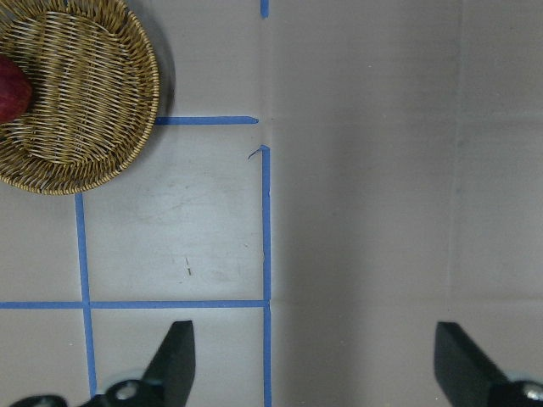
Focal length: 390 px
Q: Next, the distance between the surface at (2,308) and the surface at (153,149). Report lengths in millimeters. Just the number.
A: 296
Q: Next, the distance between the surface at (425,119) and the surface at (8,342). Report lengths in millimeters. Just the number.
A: 621
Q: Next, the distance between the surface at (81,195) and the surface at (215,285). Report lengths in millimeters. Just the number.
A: 206
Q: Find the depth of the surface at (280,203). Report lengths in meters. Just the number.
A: 0.505
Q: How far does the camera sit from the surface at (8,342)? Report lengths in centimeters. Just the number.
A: 52.8
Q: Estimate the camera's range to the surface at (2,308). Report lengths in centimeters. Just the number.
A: 52.0
